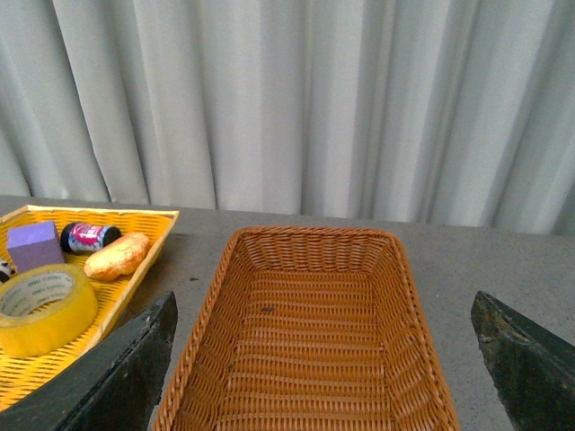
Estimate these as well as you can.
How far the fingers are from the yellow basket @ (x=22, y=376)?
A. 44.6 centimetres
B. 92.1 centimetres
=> A
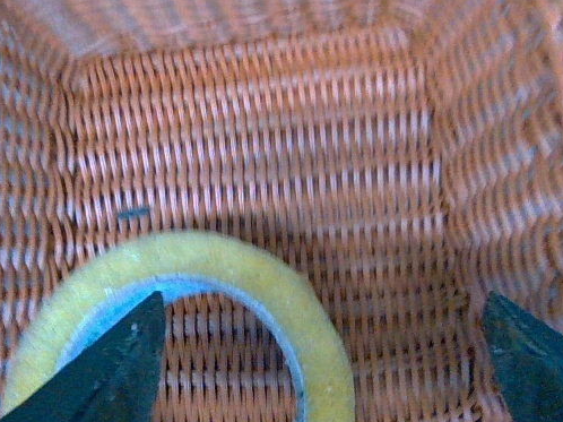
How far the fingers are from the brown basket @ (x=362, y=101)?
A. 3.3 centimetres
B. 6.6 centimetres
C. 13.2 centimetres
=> C
